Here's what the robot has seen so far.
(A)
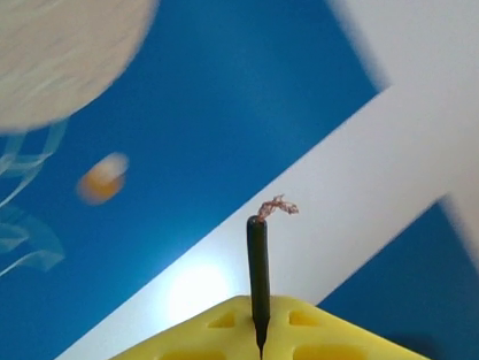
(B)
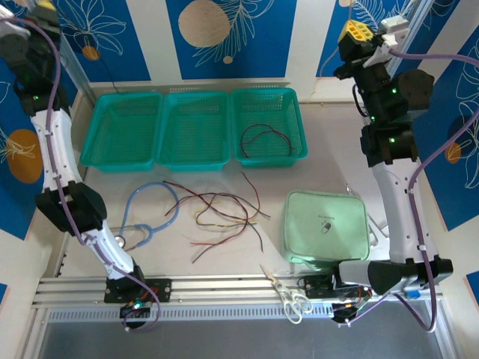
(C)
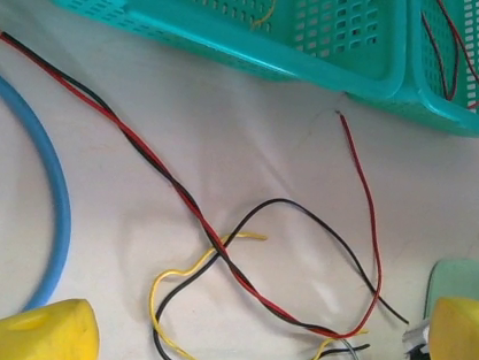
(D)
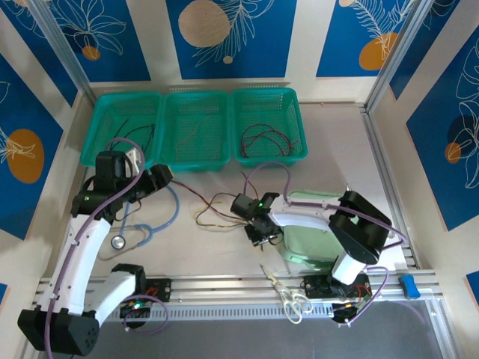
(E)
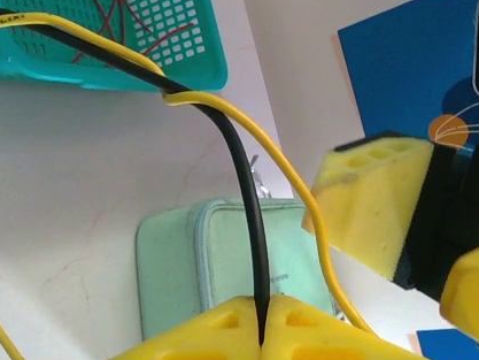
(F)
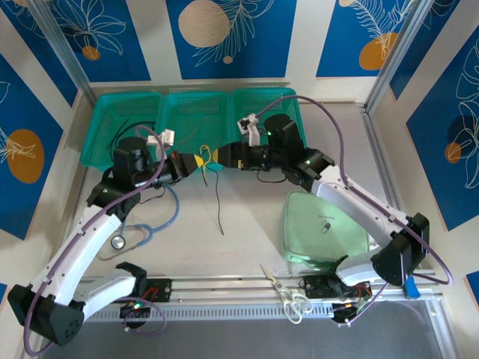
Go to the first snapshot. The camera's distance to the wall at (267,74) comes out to 33.6 centimeters.
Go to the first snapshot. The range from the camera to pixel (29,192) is 31.4 centimeters.
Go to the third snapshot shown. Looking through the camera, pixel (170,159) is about 32.4 centimeters away.
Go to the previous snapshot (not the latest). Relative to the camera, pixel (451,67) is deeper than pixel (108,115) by 22.3 centimeters.
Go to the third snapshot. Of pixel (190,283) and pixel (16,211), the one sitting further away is pixel (190,283).
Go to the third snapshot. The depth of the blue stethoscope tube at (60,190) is 27.7 centimeters.
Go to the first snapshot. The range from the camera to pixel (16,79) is 29.1 centimeters.
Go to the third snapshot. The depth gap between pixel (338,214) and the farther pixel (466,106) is 11.6 centimeters.
